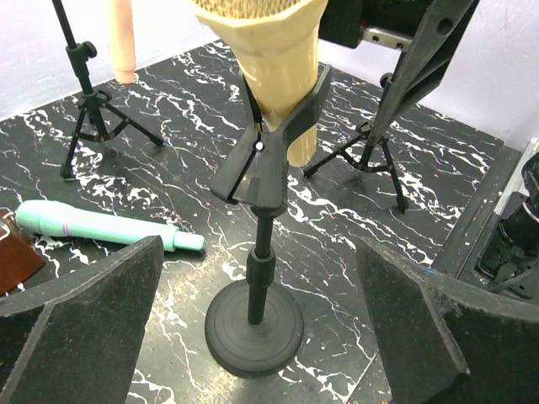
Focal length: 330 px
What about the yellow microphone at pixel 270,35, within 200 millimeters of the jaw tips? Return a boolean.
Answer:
True
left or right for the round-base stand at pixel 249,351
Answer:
Left
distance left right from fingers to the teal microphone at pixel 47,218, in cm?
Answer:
Left 26.6 centimeters
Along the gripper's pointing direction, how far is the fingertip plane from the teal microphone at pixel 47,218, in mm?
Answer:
~164 millimeters
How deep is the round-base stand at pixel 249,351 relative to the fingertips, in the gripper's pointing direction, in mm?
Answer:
~20 millimeters
